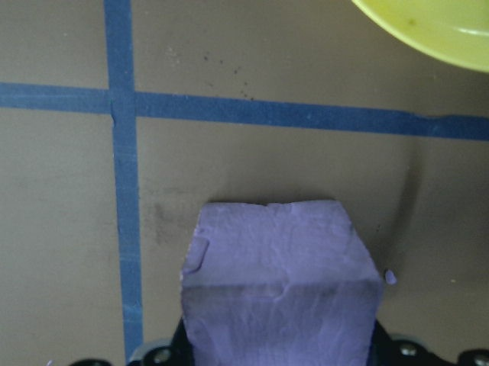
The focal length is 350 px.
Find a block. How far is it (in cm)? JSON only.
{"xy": [281, 286], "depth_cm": 10.9}
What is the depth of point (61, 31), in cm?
13.4
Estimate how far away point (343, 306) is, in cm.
11.1
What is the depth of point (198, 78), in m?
0.140
